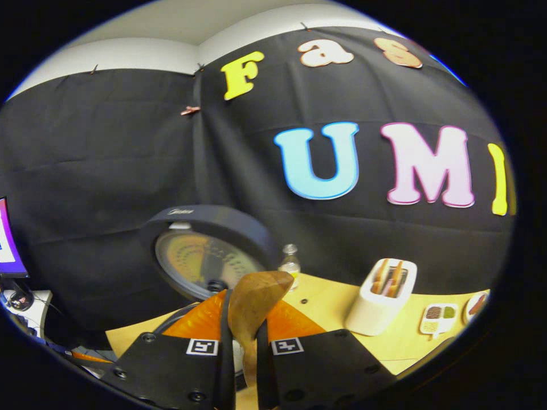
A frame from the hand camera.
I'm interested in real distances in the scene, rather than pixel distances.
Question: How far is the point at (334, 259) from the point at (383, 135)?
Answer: 54.3 centimeters

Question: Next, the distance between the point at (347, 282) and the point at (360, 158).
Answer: 53.8 centimeters

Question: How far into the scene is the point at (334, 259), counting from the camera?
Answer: 66.1 centimeters

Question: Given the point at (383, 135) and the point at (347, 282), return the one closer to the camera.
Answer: The point at (383, 135)

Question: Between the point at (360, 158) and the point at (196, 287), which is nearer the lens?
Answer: The point at (196, 287)

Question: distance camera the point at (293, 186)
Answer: 69.8 centimeters

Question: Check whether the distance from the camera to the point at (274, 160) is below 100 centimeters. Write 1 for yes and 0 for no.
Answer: 1

